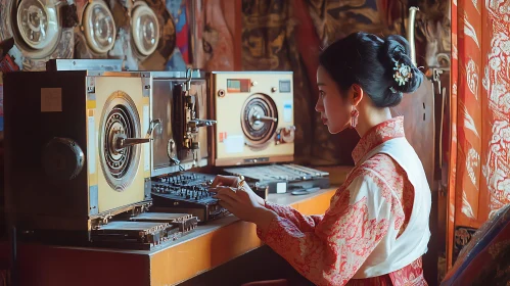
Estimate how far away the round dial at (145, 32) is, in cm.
352.7
